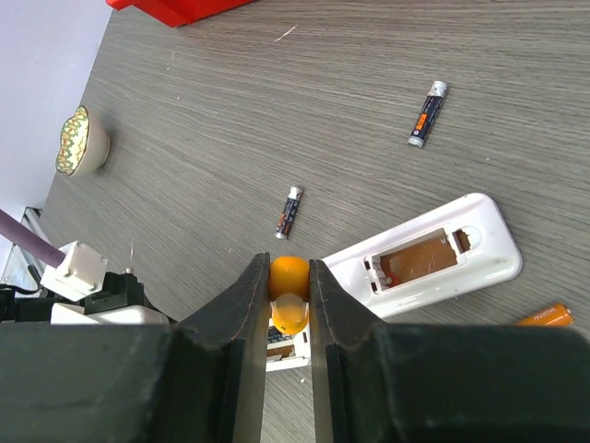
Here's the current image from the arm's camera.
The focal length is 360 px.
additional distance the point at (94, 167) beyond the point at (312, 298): 38.5 cm
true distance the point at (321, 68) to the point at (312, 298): 23.9 cm
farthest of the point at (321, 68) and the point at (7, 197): the point at (7, 197)
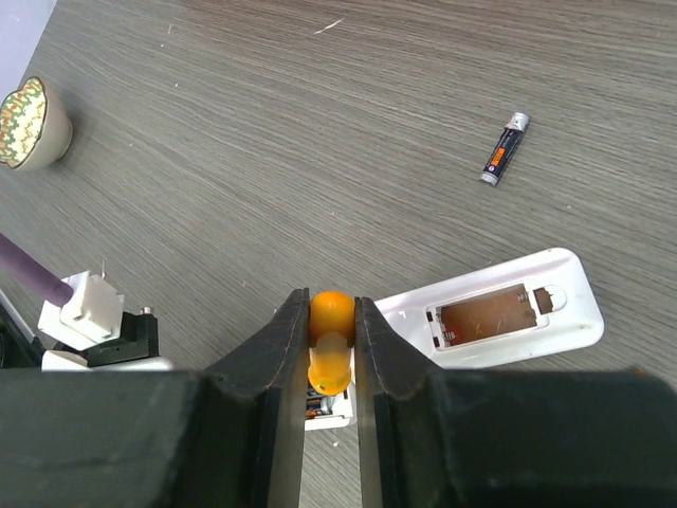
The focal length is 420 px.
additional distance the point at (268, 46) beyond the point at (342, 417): 10.1 cm
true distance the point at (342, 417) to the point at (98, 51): 46.4 cm
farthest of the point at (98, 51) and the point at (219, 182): the point at (98, 51)
